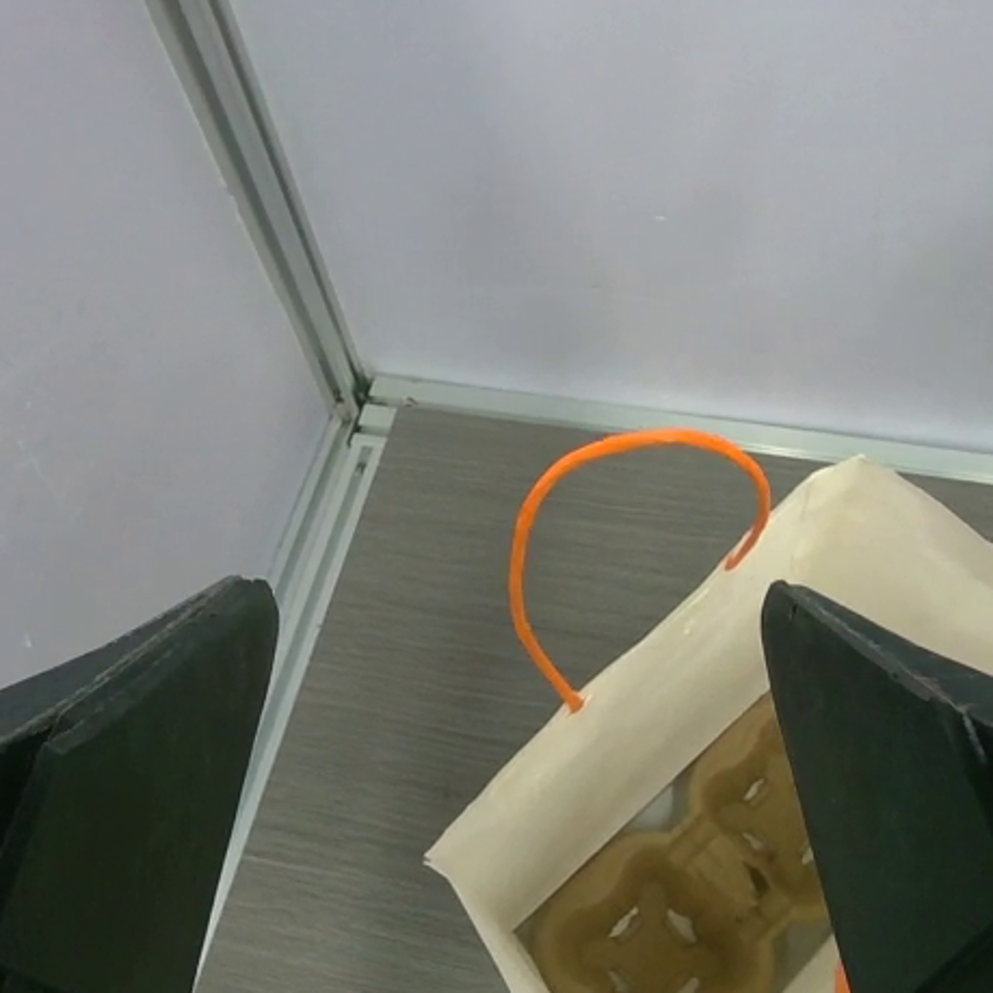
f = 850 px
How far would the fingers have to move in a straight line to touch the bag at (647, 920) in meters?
0.38
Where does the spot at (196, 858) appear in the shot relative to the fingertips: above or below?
below
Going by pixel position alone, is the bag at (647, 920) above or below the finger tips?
below
